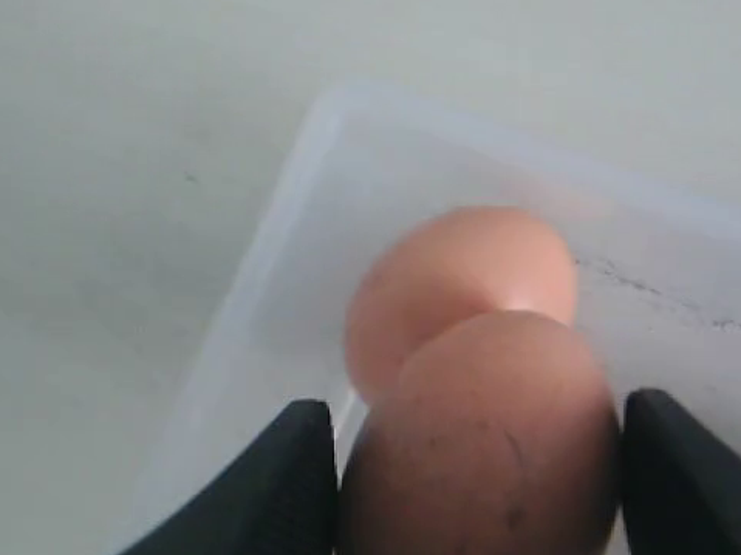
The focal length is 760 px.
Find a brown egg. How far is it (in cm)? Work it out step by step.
Location: (477, 510)
Edge pixels: (344, 476), (614, 476)
Apparent size = 614 - 344 = 270 px
True size ≈ 3.9 cm
Depth = focal length · true size / apparent size = 760 · 3.9 / 270 = 11.0 cm
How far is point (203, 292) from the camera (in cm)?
22.7
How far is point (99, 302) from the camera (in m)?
0.235
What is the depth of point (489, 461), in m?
0.102
